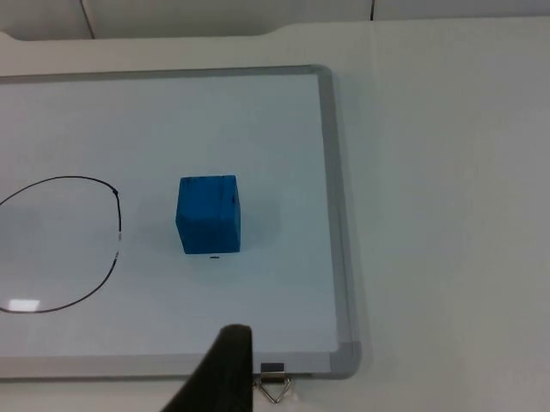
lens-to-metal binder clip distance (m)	0.390
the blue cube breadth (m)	0.051
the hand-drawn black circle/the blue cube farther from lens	hand-drawn black circle
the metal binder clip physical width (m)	0.023
